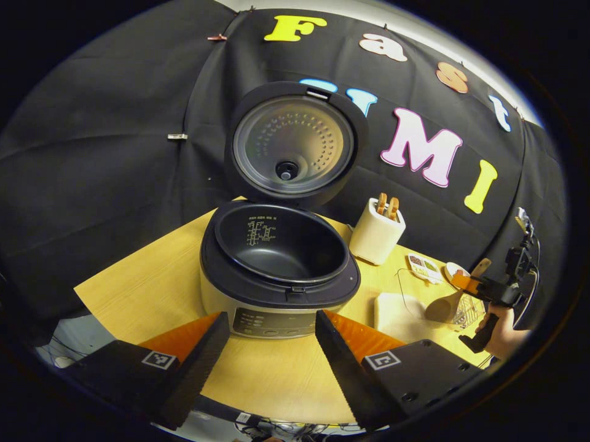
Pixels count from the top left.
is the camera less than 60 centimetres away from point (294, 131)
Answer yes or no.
Yes

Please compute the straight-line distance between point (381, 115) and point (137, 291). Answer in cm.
101.3 centimetres

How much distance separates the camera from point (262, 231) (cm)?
39.3 centimetres

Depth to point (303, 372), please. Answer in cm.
21.9 centimetres

